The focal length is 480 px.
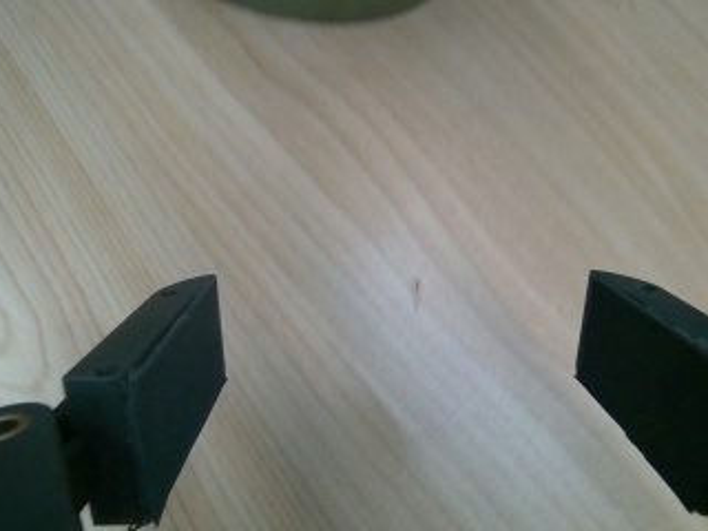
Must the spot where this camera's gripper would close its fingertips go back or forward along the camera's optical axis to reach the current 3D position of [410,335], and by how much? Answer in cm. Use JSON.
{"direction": "forward", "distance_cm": 4.1}

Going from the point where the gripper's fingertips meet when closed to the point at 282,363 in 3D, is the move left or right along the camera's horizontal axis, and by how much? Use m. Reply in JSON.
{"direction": "left", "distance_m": 0.032}

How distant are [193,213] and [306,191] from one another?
0.037 m

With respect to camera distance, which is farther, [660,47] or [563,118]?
[660,47]

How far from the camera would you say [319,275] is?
153 millimetres

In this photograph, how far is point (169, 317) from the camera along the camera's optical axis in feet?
0.255

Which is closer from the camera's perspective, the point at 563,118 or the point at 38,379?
the point at 38,379

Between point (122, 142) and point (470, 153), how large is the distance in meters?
0.122

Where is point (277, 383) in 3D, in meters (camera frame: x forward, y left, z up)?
(0.138, 0.022, -0.034)

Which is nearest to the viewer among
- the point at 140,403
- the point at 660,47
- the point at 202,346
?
the point at 140,403

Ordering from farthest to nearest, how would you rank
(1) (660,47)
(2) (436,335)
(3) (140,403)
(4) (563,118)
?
(1) (660,47) > (4) (563,118) > (2) (436,335) > (3) (140,403)

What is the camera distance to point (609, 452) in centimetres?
15.4

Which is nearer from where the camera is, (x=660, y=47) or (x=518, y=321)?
(x=518, y=321)

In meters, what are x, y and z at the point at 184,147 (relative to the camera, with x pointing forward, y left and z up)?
(0.157, 0.055, 0.039)

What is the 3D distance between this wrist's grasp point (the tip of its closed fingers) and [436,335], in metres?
0.048

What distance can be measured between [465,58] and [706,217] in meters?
0.124

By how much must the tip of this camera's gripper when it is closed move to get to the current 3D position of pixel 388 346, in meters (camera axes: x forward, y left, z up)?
(0.038, 0.000, -0.019)

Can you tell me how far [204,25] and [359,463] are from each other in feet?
0.526

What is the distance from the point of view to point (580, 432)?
0.507 ft

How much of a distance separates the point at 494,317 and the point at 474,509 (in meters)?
0.060

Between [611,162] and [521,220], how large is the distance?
58mm

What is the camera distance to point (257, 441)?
132 mm

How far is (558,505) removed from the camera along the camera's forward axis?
0.144 meters

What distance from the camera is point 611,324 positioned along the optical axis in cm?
8.5

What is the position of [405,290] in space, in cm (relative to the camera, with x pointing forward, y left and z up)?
(15.8, -1.7, -0.8)

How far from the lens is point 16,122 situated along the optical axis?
0.147 m

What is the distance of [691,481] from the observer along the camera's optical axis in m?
0.067
